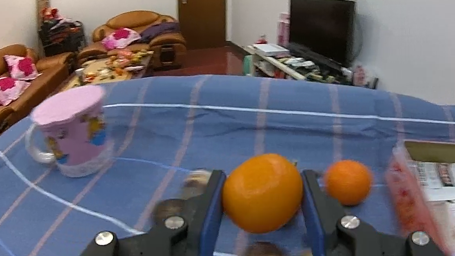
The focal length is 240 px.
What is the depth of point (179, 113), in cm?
30.0
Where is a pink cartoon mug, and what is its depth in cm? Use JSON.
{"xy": [69, 119], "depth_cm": 18.5}
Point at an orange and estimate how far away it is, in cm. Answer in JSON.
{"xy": [263, 191], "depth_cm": 9.7}
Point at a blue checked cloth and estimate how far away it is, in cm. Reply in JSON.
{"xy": [233, 121], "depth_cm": 28.9}
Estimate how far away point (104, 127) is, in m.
0.244
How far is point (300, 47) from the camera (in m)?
1.928
